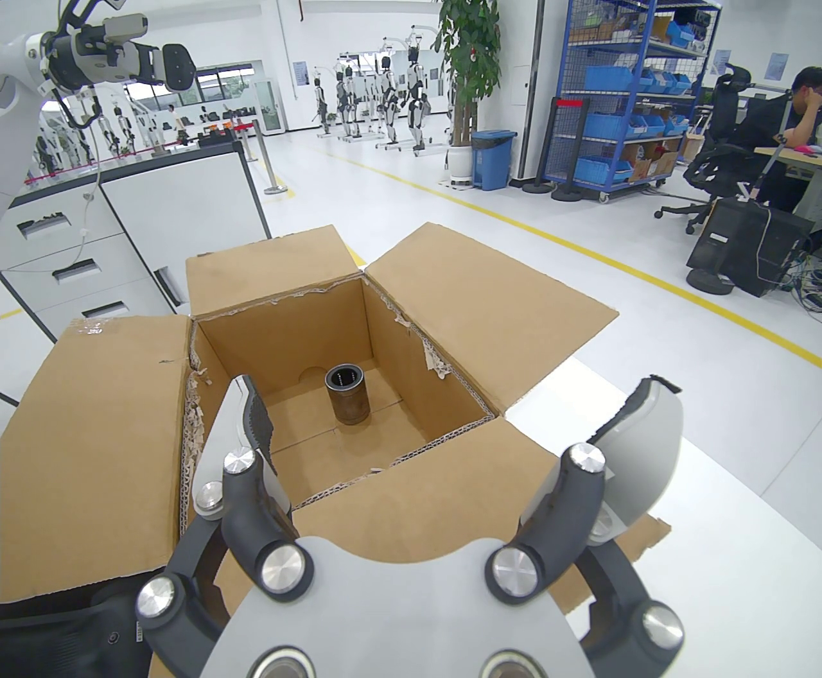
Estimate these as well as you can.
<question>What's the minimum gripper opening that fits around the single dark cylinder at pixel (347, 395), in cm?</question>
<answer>~4.7 centimeters</answer>
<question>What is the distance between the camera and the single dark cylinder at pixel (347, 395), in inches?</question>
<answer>~15.8 inches</answer>
